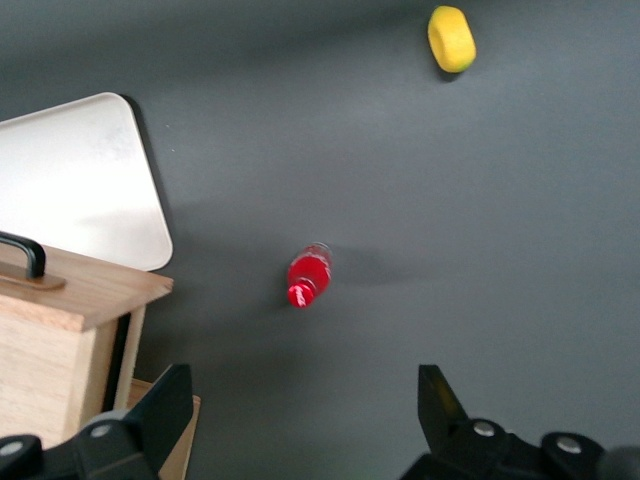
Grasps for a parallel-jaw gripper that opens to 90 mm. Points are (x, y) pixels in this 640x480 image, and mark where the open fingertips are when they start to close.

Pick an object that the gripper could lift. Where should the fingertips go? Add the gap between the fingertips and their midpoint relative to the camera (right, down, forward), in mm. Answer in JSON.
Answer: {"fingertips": [[279, 275], [329, 289]], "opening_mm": 58, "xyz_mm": [-22, 46, 426]}

